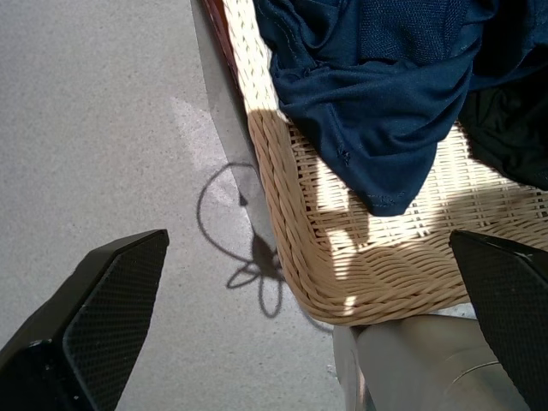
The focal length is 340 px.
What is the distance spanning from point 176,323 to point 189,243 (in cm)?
15.3

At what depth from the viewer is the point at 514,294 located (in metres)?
0.078

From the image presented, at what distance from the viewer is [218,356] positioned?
0.627 meters

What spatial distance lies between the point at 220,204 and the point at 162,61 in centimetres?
27.7

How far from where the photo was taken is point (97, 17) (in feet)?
1.969

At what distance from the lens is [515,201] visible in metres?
0.260

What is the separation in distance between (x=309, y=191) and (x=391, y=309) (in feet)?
0.312

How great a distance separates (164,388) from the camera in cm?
63.3

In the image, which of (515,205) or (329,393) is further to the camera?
(329,393)

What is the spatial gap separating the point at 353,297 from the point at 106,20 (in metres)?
0.656

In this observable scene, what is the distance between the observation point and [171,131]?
0.606m

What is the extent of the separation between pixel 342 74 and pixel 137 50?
0.526 m

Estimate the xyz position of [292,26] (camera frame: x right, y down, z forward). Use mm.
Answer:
(12, -108, 199)

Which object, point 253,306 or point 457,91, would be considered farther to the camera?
point 253,306

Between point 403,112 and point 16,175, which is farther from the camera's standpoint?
point 16,175

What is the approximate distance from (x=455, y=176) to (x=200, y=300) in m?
0.493

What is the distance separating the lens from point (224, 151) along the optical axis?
604 millimetres

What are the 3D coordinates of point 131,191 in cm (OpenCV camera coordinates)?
(-25.7, -3.1, 61.6)

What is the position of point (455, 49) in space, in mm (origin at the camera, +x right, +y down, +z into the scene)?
(111, -96, 202)

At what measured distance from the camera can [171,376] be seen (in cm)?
63.1

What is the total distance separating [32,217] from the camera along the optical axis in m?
0.628
